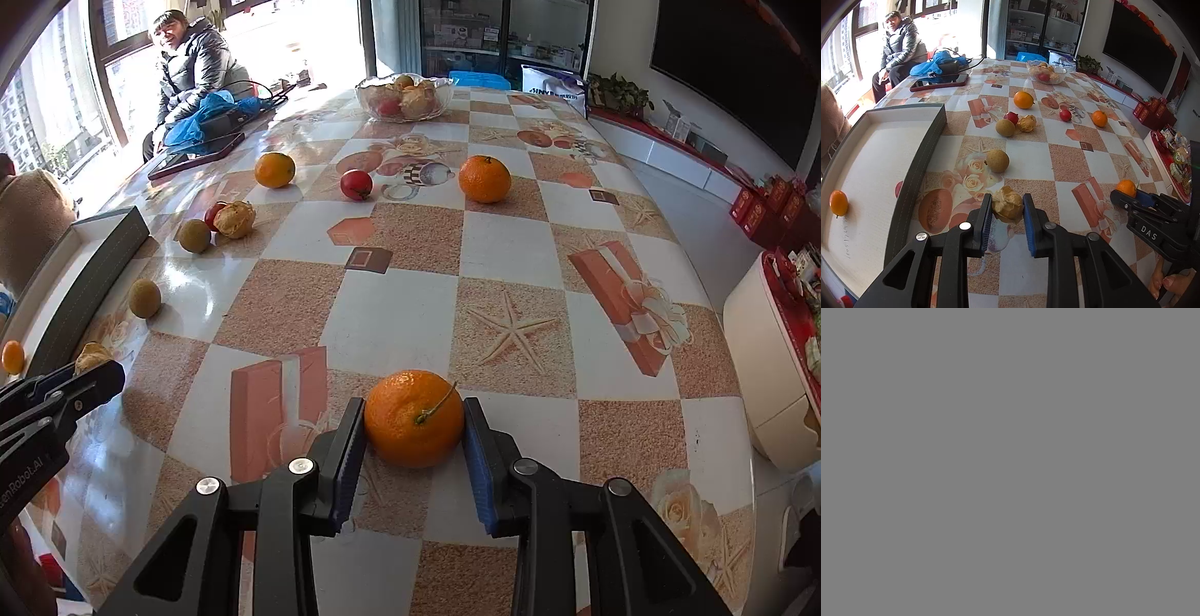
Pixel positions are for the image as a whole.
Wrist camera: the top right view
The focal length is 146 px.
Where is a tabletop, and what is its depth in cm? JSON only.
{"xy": [1070, 151], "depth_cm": 21.1}
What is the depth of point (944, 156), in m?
0.18
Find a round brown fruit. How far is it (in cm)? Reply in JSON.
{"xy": [997, 160], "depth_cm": 16.3}
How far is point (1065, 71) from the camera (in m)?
0.35
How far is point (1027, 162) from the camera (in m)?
0.19
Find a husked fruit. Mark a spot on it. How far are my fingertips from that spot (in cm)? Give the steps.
Where the fingertips would meet: at (1006, 199), depth ~ 13.1 cm
Husked fruit: at (1008, 207), depth ~ 9.9 cm
Forward = object depth - fingertip depth = 9.9 - 13.1 = -3.2 cm
Right of the fingertips ~ 0.1 cm
Down from the fingertips ~ -0.3 cm
Distance = sqrt(forward**2 + right**2 + down**2) = sqrt((-3.2)**2 + 0.1**2 + (-0.3)**2) = 3.2 cm
